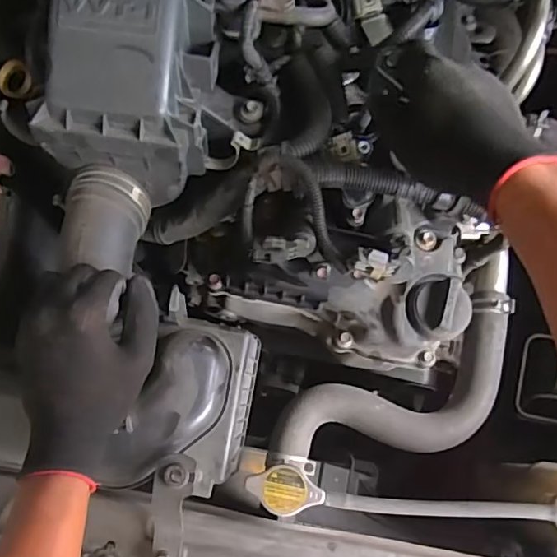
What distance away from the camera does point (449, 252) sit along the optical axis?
0.524m

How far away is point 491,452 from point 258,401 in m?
0.354

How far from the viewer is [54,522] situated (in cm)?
30.3

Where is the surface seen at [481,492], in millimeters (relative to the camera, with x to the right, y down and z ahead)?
(263, 281, 658)

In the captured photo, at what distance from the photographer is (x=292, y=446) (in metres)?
0.504

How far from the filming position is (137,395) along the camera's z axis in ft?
1.281

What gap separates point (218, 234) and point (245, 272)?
0.170ft

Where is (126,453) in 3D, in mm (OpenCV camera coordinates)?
(-123, 142, 396)

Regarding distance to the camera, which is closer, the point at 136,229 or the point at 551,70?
the point at 136,229

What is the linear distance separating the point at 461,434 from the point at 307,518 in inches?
7.08

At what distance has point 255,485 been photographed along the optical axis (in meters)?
0.415

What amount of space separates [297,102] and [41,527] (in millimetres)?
413

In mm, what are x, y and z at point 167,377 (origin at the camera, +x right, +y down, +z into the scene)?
(-89, 80, 403)

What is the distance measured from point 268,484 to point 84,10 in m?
0.390

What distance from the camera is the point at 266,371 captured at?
28.00 inches

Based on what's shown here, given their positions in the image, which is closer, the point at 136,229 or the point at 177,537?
the point at 177,537

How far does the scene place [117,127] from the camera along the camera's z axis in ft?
1.465

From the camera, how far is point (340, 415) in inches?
20.44

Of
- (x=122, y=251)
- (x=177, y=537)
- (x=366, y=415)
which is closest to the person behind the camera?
(x=177, y=537)

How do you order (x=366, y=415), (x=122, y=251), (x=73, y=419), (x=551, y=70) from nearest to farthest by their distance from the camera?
(x=73, y=419)
(x=122, y=251)
(x=366, y=415)
(x=551, y=70)

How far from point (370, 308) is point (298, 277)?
7.2cm

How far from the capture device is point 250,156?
48.6 cm

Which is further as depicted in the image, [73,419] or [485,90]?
[485,90]
